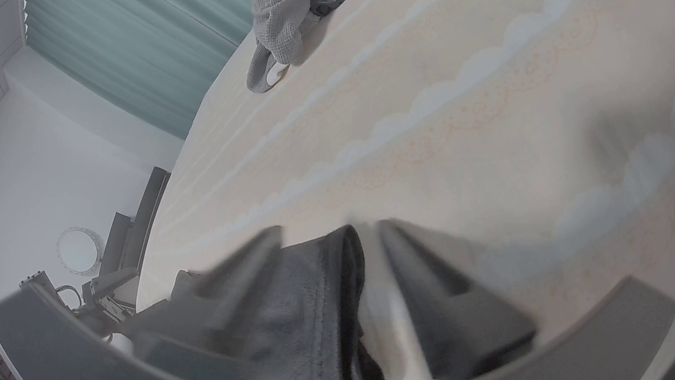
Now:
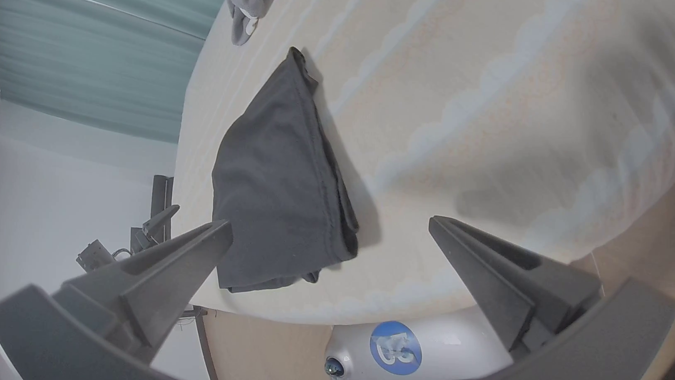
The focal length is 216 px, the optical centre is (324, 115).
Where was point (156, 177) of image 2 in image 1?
[155, 169]
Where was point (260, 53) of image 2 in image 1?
[276, 140]
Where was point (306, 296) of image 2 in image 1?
out of view
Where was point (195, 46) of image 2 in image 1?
[225, 51]
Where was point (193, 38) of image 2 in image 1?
[226, 42]
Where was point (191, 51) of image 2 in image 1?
[220, 56]
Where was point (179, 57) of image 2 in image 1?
[207, 58]
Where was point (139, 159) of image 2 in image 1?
[144, 147]
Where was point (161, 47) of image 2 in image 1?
[191, 44]
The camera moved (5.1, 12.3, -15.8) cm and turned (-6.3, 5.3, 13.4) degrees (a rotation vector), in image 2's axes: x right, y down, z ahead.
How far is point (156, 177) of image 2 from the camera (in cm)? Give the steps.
In image 1: (155, 169)
Lens distortion: too large to triangulate
Depth ≈ 211.0 cm
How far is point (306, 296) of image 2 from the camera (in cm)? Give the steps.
In image 1: out of view, so can't triangulate
Depth ≈ 16.2 cm
